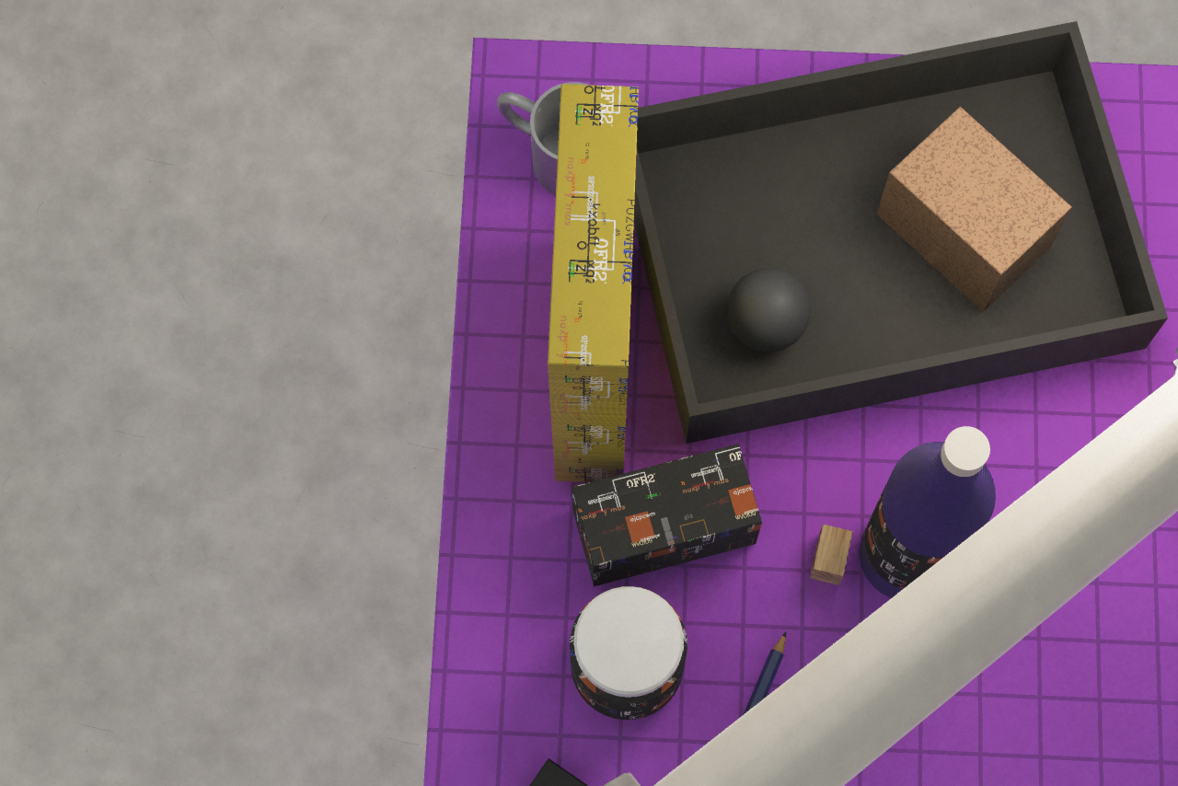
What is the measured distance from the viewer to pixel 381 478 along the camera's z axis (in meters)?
2.770

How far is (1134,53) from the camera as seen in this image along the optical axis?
2.936 metres

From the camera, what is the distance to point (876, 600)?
1775 mm

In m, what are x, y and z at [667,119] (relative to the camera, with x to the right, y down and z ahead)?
(0.063, -0.220, 1.832)

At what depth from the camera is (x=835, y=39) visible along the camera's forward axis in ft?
9.658

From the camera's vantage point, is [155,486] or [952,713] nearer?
[952,713]

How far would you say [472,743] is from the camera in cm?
174.2

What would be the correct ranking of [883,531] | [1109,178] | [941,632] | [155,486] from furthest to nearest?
[155,486] > [1109,178] > [883,531] > [941,632]

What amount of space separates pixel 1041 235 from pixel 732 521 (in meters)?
0.331

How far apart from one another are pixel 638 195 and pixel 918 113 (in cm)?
26.6

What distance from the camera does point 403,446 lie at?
9.125 ft

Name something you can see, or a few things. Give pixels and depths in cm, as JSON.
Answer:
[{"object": "box", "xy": [972, 209], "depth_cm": 177.4}, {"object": "bottle", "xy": [928, 509], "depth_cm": 157.3}]

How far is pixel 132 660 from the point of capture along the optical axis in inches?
106.43

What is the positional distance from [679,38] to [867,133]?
1.089m

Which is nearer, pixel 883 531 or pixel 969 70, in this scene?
pixel 883 531

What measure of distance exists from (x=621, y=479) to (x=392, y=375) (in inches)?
43.87

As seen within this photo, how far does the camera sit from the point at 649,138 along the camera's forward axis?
1861 millimetres

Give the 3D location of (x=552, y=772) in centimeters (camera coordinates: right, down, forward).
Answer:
(-2.7, 28.6, 171.4)
